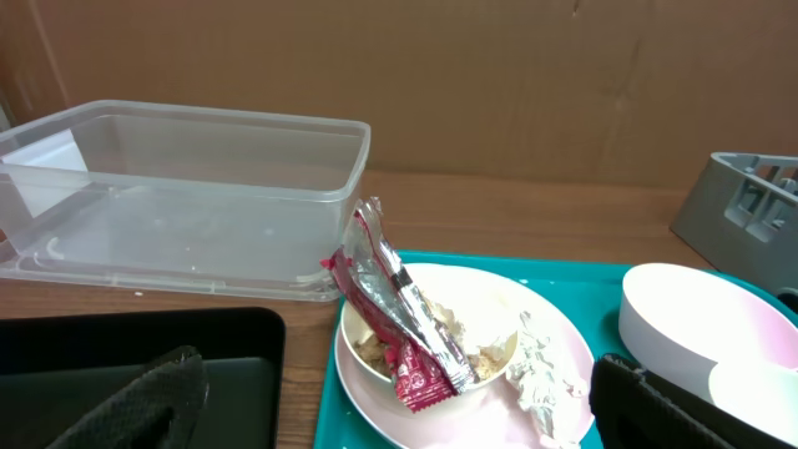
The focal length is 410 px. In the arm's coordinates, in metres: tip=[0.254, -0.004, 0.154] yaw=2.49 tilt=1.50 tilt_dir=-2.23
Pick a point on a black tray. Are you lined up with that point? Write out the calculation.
Black tray: at (70, 354)
Spot straight below the gripper: below the image
Gap right in the image ≈ -0.206 m
Gap up in the image ≈ 0.123 m
Image right, in the arm's axes = (cos(yaw), sin(yaw)) = (cos(2.49), sin(2.49)) = (-0.795, 0.606)
Image up, in the arm's axes = (-sin(yaw), cos(yaw)) = (-0.606, -0.795)
Move = gap right × image right + gap up × image up = -0.206 × (-0.795, 0.606) + 0.123 × (-0.606, -0.795) = (0.089, -0.223) m
New position = tip + move = (0.254, -0.004) + (0.089, -0.223) = (0.343, -0.227) m
Length of the move = √(0.089² + (-0.223)²) = 0.240 m
Lined up (within 0.02 m)? 0.240 ≥ 0.02, so no
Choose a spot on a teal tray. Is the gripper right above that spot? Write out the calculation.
Teal tray: at (580, 286)
Spot straight below the gripper: below the image
Gap right in the image ≈ 0.195 m
Gap up in the image ≈ 0.251 m
Image right, in the arm's axes = (cos(yaw), sin(yaw)) = (cos(2.49), sin(2.49)) = (-0.795, 0.606)
Image up, in the arm's axes = (-sin(yaw), cos(yaw)) = (-0.606, -0.795)
Move = gap right × image right + gap up × image up = 0.195 × (-0.795, 0.606) + 0.251 × (-0.606, -0.795) = (-0.307, -0.081) m
New position = tip + move = (0.254, -0.004) + (-0.307, -0.081) = (-0.053, -0.085) m
Length of the move = √((-0.307)² + (-0.081)²) = 0.318 m
Lined up (within 0.02 m)? 0.318 ≥ 0.02, so no
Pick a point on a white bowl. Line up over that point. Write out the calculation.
White bowl: at (696, 322)
Spot straight below the gripper: below the image
Gap right in the image ≈ 0.261 m
Gap up in the image ≈ 0.183 m
Image right, in the arm's axes = (cos(yaw), sin(yaw)) = (cos(2.49), sin(2.49)) = (-0.795, 0.606)
Image up, in the arm's axes = (-sin(yaw), cos(yaw)) = (-0.606, -0.795)
Move = gap right × image right + gap up × image up = 0.261 × (-0.795, 0.606) + 0.183 × (-0.606, -0.795) = (-0.318, 0.013) m
New position = tip + move = (0.254, -0.004) + (-0.318, 0.013) = (-0.064, 0.009) m
Length of the move = √((-0.318)² + 0.013²) = 0.318 m
Lined up before the move (within 0.02 m)? 0.318 ≥ 0.02, so no
